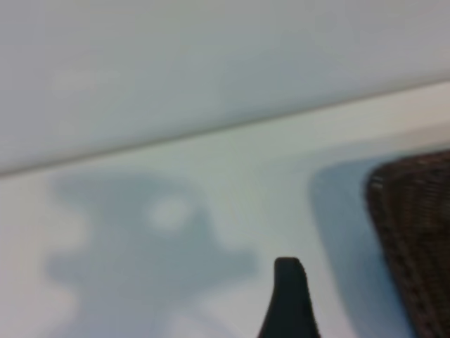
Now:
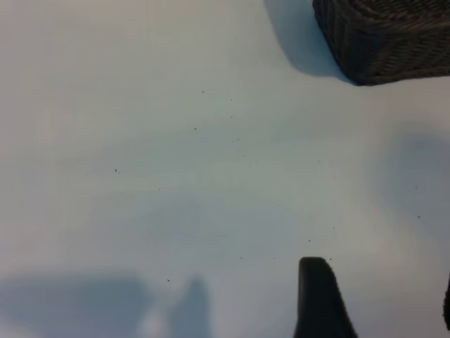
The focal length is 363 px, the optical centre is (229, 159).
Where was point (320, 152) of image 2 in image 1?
out of view
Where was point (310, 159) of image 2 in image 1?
out of view
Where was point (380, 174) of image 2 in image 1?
out of view
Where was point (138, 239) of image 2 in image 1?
out of view
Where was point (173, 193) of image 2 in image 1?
out of view
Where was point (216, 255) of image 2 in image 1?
out of view
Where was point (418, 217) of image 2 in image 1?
out of view
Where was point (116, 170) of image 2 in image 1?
out of view
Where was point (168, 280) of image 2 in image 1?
out of view
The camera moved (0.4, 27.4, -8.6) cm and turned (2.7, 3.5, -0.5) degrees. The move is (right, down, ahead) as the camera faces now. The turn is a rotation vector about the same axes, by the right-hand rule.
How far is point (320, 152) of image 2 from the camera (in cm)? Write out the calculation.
Match in image 1: out of view, so can't triangulate
Depth ≈ 37.6 cm
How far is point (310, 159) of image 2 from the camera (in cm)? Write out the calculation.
Match in image 1: out of view, so can't triangulate
Depth ≈ 37.3 cm
